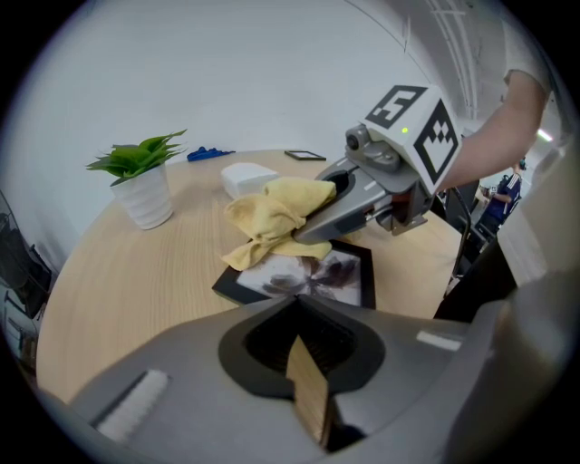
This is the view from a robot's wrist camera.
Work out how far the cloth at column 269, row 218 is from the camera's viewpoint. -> 4.5 inches.
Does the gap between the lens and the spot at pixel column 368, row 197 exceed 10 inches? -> Nope.
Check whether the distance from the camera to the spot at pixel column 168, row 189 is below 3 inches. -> Nope.
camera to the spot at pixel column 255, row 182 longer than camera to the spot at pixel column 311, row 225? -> Yep.
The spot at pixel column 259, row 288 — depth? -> 5.0 inches.
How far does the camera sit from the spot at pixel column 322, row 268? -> 5.8 inches.
